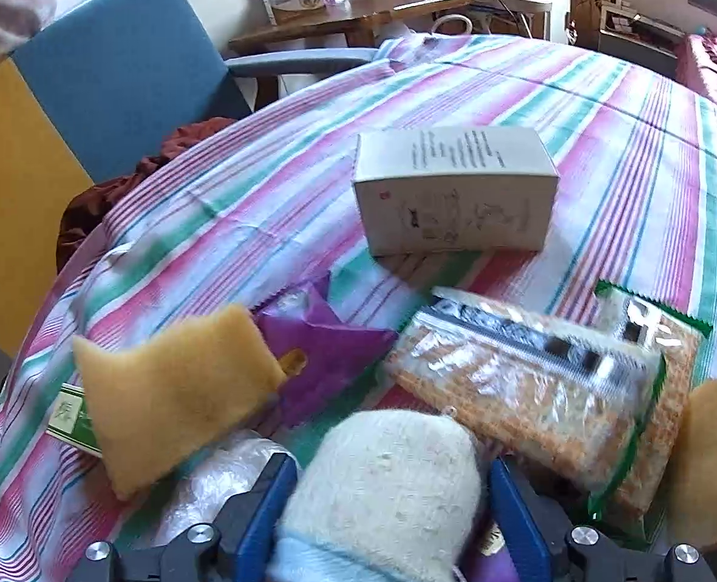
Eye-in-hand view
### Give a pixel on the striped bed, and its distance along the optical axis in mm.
(606, 137), 250 mm

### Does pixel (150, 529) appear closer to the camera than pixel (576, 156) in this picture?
Yes

